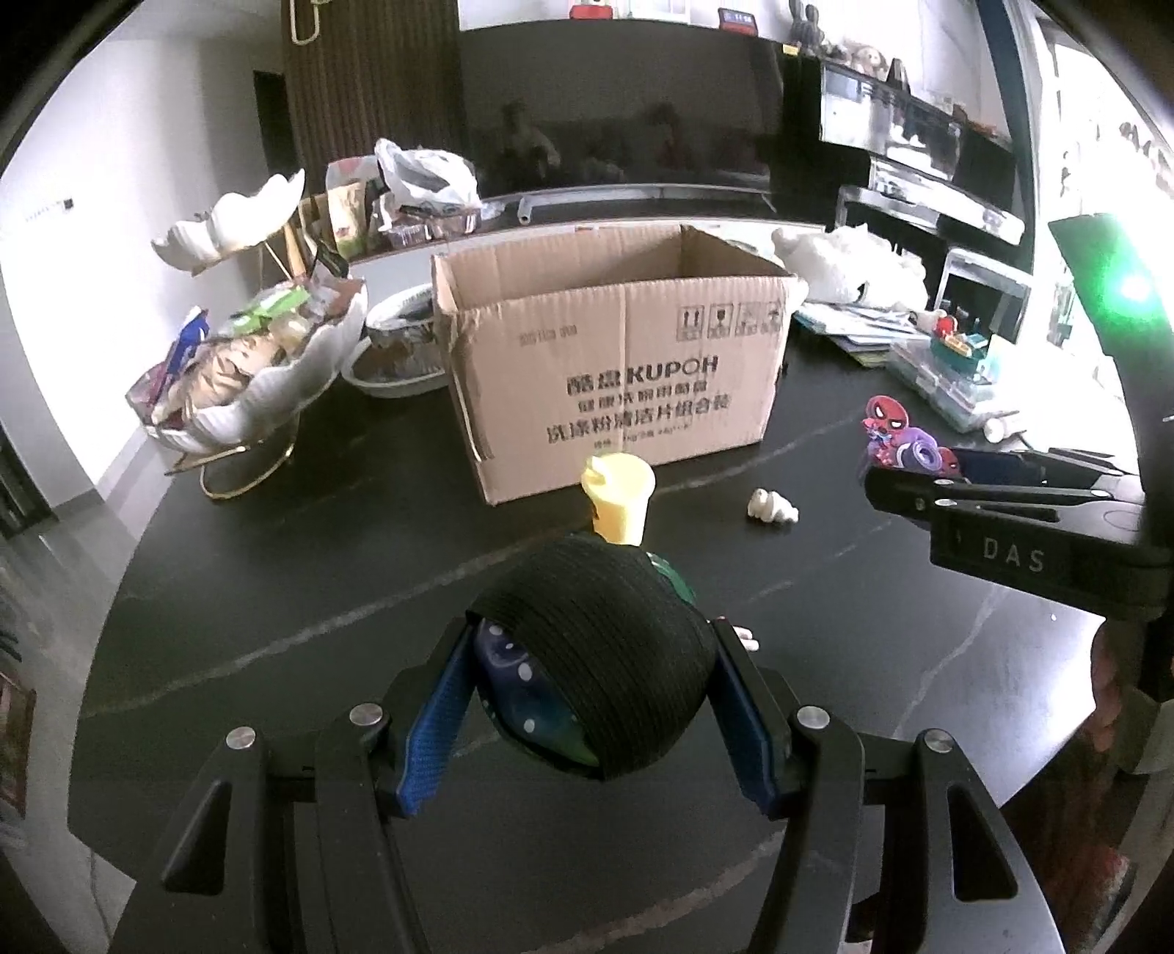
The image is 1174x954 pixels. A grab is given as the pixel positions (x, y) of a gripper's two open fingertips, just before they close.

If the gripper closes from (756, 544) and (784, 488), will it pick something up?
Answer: Yes

